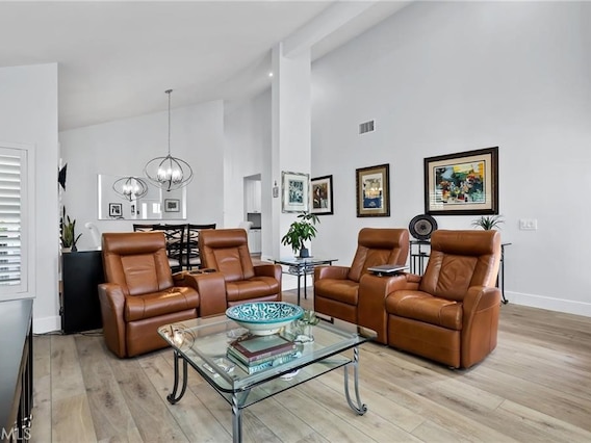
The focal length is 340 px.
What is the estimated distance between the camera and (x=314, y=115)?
285 inches

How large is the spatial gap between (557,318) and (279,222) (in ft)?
12.3

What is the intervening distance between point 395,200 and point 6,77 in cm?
518

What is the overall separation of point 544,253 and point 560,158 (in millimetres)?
1151

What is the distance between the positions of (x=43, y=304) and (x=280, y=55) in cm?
457

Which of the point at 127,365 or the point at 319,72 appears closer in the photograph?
the point at 127,365

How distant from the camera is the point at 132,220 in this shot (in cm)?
722

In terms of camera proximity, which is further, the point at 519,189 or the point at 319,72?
the point at 319,72

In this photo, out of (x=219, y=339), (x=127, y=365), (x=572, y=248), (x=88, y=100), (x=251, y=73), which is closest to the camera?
(x=219, y=339)

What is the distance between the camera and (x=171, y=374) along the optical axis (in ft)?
8.27

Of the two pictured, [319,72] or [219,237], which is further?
[319,72]

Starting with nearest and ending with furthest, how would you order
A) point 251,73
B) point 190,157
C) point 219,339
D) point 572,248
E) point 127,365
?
point 219,339, point 127,365, point 572,248, point 251,73, point 190,157

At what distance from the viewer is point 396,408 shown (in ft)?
6.72

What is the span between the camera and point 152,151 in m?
7.32

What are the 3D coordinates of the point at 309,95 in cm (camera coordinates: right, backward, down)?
(24, -572, -214)

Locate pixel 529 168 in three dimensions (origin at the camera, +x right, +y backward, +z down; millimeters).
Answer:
(2944, -4251, -663)

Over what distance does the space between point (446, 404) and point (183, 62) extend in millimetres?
4790

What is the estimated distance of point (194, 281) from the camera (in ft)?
10.6

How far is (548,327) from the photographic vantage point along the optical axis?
3477mm

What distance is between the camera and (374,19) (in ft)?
19.0

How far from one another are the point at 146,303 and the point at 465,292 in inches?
106

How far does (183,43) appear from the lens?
13.0 ft

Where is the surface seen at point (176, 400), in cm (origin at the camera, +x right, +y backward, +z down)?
(-74, -212, 112)
